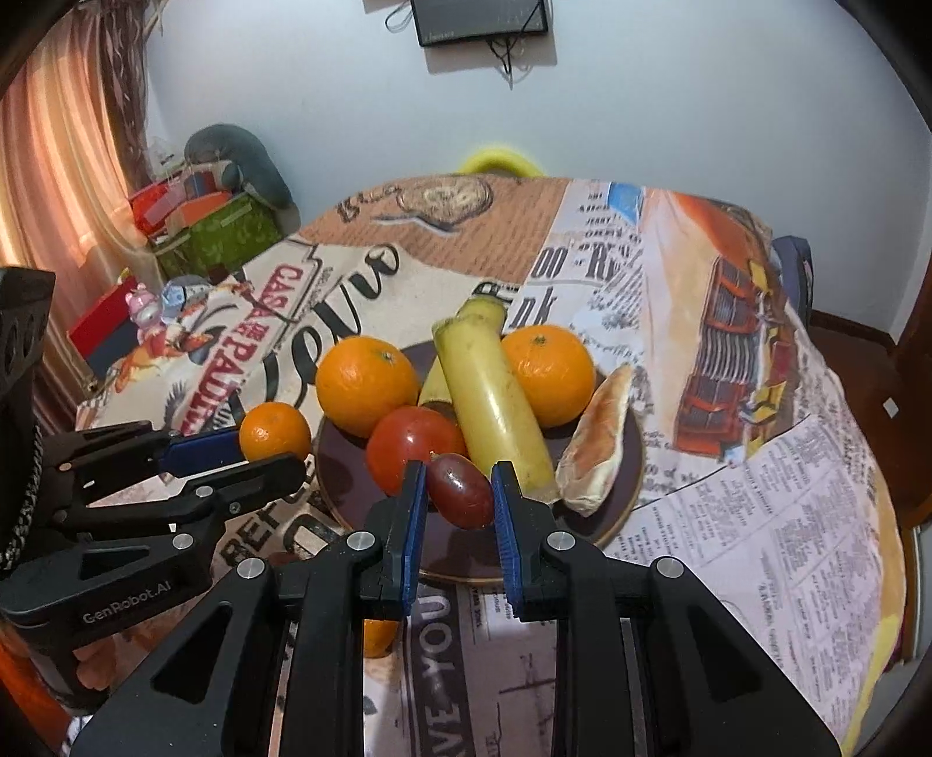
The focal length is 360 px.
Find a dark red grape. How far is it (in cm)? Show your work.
Pixel: (461, 490)
Edges: (439, 512), (480, 472)
Apparent size = sqrt((480 - 439)**2 + (512 - 472)**2) = 57 px
True size ~ 1.9 cm
Distance from the camera = focal length * true size / apparent size = 360 * 1.9 / 57 = 12.0 cm
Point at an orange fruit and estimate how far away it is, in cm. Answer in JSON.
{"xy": [379, 638], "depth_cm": 12.6}
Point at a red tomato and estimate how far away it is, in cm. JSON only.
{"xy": [411, 449], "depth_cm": 16.4}
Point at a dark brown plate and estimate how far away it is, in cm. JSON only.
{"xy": [621, 501], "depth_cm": 15.9}
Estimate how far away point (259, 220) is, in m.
1.25
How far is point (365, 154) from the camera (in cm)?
109.8
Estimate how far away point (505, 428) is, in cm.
16.3
